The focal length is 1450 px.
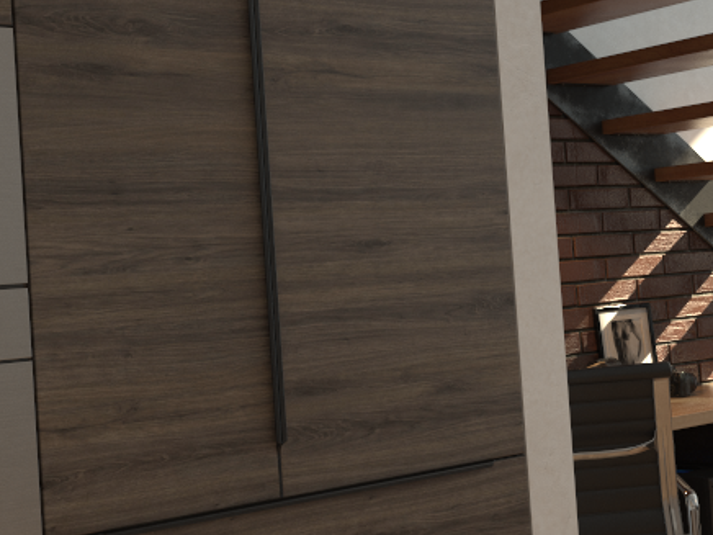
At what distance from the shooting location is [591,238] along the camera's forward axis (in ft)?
16.6

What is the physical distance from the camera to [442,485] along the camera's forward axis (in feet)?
9.61

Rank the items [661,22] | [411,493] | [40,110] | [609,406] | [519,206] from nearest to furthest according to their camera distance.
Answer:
1. [40,110]
2. [411,493]
3. [519,206]
4. [609,406]
5. [661,22]

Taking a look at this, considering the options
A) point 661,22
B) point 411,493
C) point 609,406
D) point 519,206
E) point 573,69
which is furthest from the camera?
point 661,22

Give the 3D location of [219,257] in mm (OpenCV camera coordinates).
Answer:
(-243, -19, 2665)

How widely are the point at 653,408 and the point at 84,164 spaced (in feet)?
5.23

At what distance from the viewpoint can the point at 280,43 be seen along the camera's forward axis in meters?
2.76

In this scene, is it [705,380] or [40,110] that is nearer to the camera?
[40,110]

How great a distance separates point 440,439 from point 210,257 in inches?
24.7

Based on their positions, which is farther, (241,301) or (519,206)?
(519,206)

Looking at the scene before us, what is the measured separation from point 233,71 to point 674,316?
2.99m

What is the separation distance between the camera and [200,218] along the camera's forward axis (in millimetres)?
2646

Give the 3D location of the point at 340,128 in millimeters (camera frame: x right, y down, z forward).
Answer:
(-29, -270, 2825)

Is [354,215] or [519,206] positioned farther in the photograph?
[519,206]

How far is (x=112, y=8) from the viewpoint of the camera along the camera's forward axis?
2566mm

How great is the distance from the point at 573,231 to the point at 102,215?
8.98ft

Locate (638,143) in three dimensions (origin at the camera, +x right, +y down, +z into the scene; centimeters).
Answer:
(102, -45, 519)

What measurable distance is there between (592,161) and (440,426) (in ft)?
7.72

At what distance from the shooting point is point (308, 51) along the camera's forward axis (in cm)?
279

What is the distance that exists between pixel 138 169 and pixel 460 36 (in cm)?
79

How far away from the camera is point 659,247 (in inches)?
207

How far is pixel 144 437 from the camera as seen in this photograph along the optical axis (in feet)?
8.42

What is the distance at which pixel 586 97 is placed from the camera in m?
5.06
